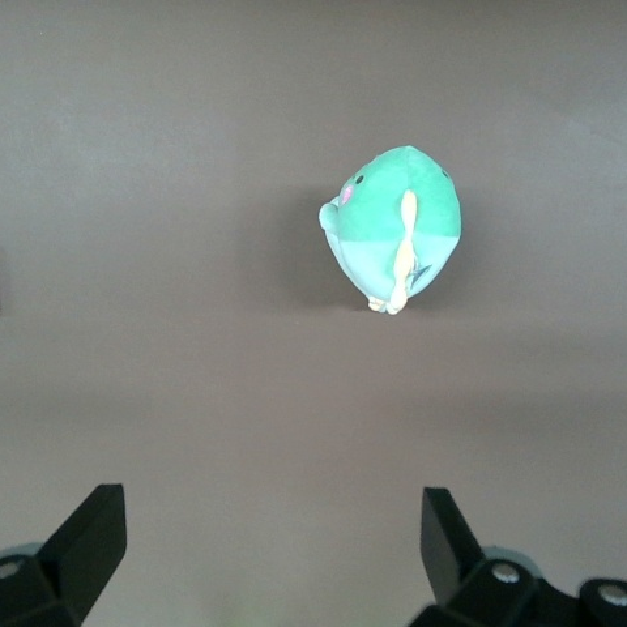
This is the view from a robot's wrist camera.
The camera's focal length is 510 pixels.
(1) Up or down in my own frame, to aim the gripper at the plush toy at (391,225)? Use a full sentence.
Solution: In the gripper frame, the vertical direction toward the plush toy at (391,225) is up.
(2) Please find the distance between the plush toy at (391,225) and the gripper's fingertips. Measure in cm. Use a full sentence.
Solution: The plush toy at (391,225) lies roughly 27.3cm from the fingertips.
